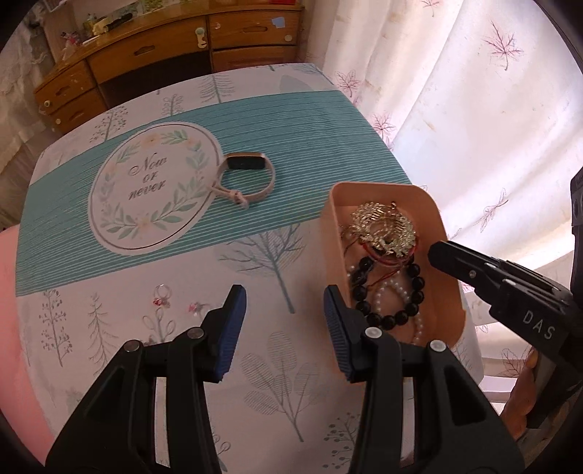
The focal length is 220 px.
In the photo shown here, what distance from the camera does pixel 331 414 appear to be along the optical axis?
0.157m

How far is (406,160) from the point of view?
0.368 meters

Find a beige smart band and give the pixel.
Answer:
(248,175)

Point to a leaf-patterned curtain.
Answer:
[474, 109]

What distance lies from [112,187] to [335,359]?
1.100ft

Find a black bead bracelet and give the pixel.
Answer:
(401, 303)

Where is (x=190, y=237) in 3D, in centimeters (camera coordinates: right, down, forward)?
(-9.8, 0.9, 21.7)

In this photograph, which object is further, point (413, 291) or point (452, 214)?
point (452, 214)

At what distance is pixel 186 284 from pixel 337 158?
0.758 feet

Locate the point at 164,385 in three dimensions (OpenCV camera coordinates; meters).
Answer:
(-0.117, 0.153, 0.154)

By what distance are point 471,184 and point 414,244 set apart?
0.221 metres

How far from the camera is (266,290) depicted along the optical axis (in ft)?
0.668

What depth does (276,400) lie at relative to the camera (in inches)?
6.35

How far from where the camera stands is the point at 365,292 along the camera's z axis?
0.637 feet

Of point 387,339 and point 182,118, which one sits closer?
point 387,339

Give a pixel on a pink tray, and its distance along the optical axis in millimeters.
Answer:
(435, 215), 206 millimeters

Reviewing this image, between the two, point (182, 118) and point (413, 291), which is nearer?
point (413, 291)

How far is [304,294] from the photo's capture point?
0.205m

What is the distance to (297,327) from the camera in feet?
0.630

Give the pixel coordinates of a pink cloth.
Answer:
(11, 292)

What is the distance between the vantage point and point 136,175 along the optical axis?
24.1 cm

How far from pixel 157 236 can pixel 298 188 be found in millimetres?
167

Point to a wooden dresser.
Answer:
(164, 47)
